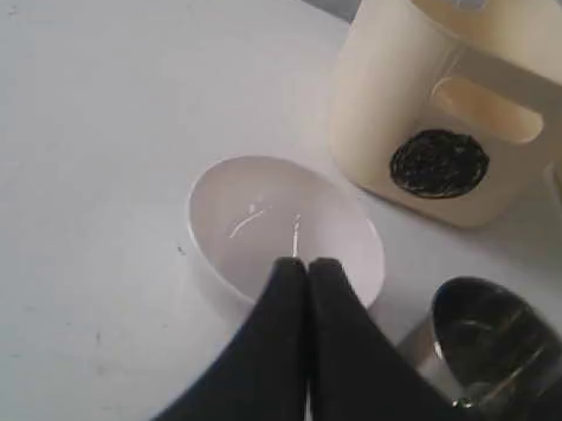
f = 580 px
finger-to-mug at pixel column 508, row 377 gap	21 centimeters.
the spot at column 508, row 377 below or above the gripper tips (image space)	Below.
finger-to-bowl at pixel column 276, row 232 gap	24 centimeters.
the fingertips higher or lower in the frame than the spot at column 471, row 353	Higher.
